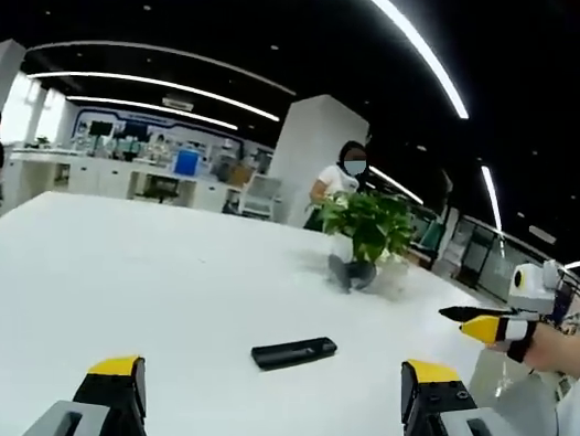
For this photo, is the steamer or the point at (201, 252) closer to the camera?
I can't find the steamer in this picture.

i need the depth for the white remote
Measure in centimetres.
This photo doesn't show any white remote.

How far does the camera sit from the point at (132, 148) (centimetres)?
350.5 cm.

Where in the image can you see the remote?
(292, 352)

